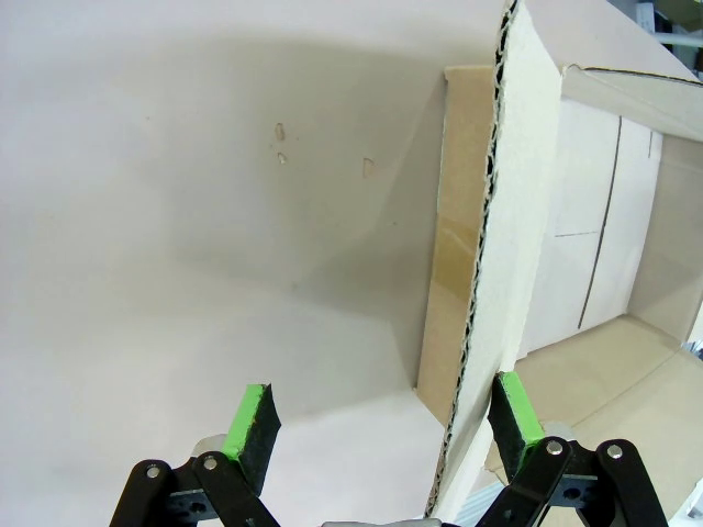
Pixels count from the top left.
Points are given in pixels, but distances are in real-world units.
spatial distance the spot at <104, 440> to the spot at <254, 66> = 26.0 cm
proximity winner the spot at <338, 363> vs the spot at <169, 161> = the spot at <169, 161>
the spot at <435, 165> z distance from camera = 25.3 cm
the spot at <321, 424> z-depth = 29.8 cm
Euclidean distance the spot at <435, 165> to the spot at <338, 363> = 15.4 cm
the spot at <30, 237> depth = 16.3 cm
